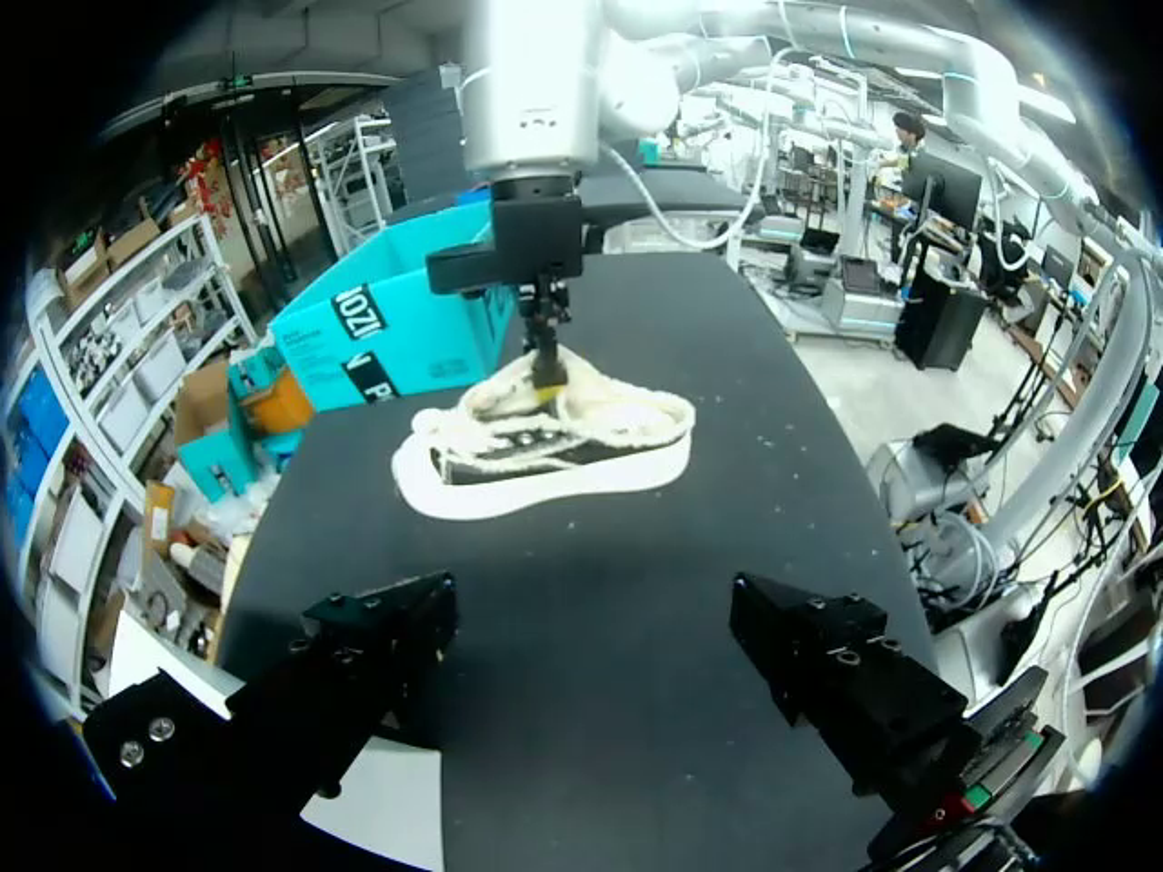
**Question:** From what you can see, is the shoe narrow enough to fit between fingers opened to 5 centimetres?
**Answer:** No.

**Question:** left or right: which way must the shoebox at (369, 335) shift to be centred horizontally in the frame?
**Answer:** Right.

